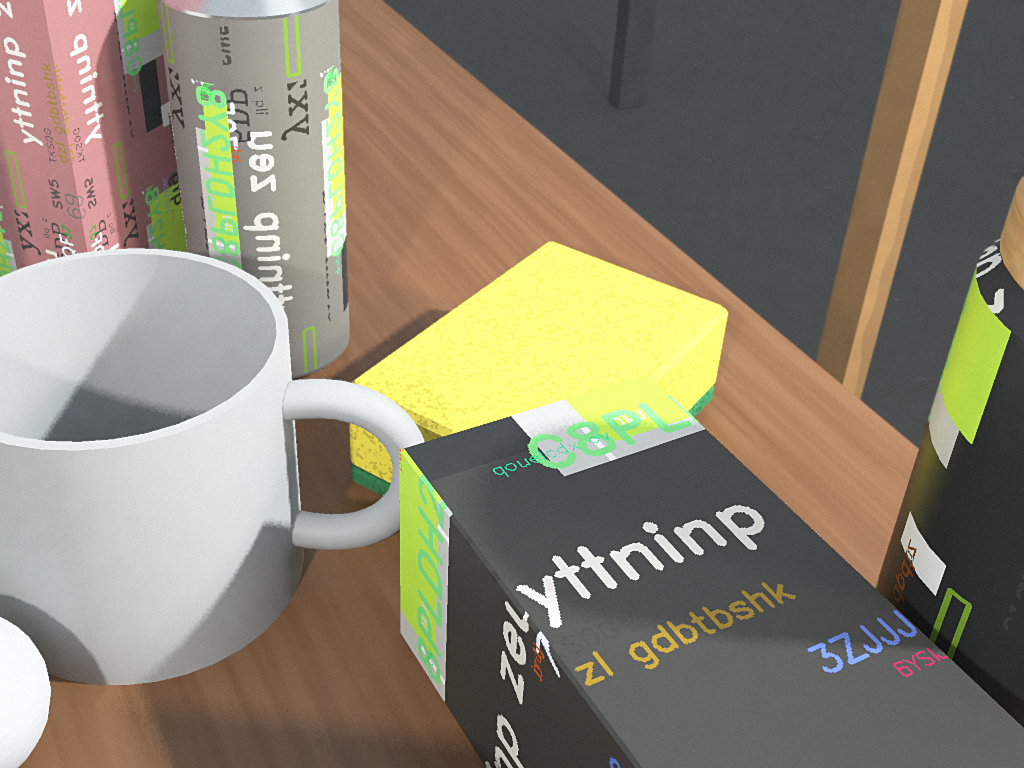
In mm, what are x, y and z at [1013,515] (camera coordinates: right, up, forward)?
(100, -26, 246)

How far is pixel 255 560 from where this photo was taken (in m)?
0.319

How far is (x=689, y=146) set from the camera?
278.7 cm

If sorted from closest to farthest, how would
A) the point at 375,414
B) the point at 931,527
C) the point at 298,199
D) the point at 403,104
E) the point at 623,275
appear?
the point at 931,527, the point at 375,414, the point at 298,199, the point at 623,275, the point at 403,104

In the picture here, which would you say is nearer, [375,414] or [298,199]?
[375,414]

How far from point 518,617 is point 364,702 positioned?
0.078 metres

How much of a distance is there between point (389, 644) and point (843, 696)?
0.440 ft

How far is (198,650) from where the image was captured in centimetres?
32.0

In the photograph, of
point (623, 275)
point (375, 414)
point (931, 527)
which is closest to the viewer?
point (931, 527)

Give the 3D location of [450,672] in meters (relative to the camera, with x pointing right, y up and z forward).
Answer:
(-0.015, -0.072, 0.308)

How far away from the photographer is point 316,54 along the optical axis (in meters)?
0.364

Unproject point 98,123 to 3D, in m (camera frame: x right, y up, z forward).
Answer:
(-0.124, 0.078, 0.371)

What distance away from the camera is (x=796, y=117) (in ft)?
9.666

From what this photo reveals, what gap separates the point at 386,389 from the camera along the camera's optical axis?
1.192 ft

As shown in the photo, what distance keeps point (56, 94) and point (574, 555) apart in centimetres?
20.5

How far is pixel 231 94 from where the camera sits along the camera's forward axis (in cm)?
35.9

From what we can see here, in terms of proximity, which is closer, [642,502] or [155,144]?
[642,502]

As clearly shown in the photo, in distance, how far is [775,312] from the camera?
2.241 meters

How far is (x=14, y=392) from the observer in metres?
0.342

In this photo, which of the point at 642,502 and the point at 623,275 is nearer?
the point at 642,502

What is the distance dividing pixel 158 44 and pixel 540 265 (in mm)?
142

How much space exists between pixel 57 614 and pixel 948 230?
8.092 ft

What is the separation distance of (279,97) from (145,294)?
7.0cm
